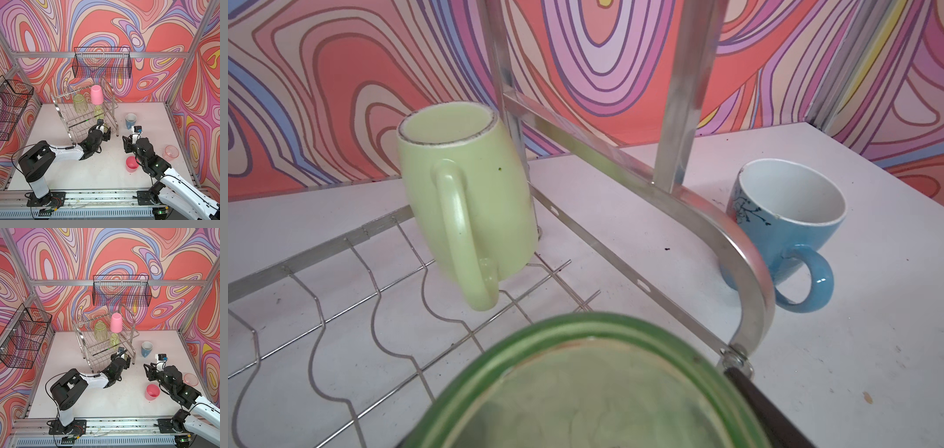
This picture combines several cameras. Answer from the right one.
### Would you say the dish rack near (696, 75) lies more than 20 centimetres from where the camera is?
No

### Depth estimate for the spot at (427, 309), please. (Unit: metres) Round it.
The camera is 0.27 metres from the spot at (427, 309).

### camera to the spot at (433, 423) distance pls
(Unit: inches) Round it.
Its depth is about 3 inches.

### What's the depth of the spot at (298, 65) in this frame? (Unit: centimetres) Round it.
Around 35 centimetres.

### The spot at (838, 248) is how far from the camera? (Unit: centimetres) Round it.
Maybe 32 centimetres.

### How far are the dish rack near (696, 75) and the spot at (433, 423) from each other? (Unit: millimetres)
Around 132 millimetres.

